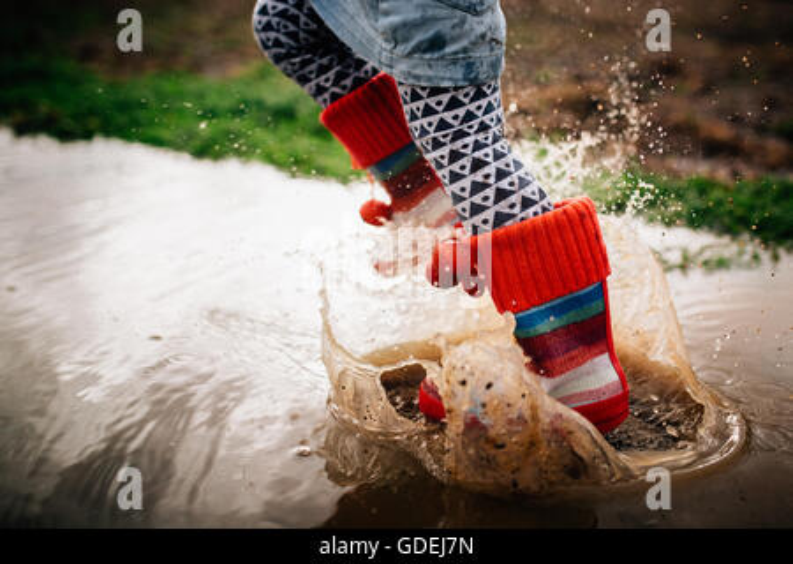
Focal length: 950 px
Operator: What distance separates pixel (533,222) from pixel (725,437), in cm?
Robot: 31.3 centimeters
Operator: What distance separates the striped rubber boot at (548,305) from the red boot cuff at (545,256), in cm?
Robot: 5.3 centimeters
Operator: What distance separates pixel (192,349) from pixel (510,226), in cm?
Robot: 47.0 centimeters
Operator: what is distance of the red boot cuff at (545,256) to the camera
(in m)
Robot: 0.895 meters
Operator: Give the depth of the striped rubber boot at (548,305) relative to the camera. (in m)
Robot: 0.917 meters
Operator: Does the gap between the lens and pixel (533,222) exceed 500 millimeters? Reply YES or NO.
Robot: YES
